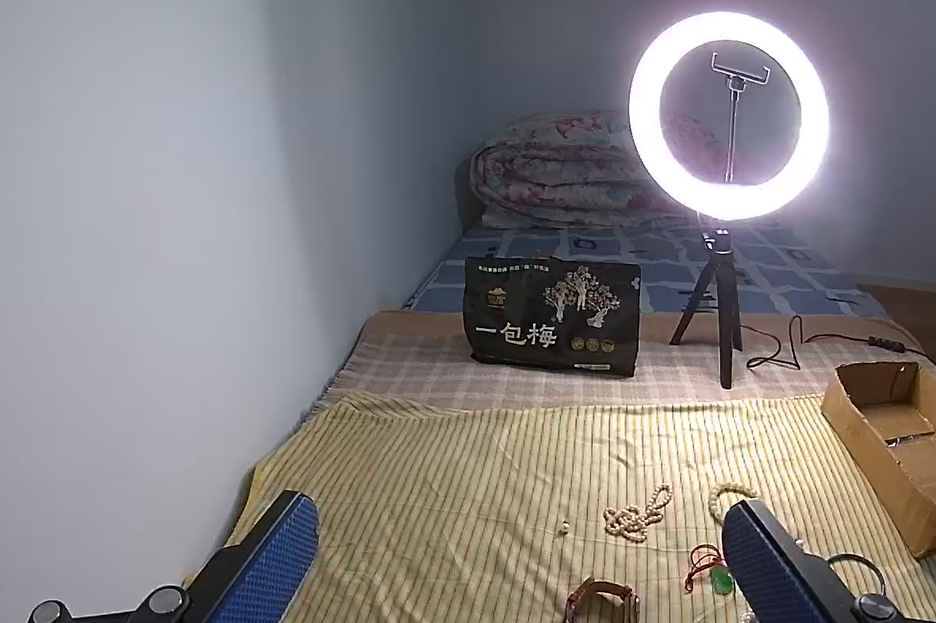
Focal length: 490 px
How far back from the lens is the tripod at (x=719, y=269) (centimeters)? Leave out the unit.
59
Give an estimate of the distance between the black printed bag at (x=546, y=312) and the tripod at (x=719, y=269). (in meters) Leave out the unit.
0.24
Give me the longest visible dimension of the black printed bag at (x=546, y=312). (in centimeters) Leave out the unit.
24
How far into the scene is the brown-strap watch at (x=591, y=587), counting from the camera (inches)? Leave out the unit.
14
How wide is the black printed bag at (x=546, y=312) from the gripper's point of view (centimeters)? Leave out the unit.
14
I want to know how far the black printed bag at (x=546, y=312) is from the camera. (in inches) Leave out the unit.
25
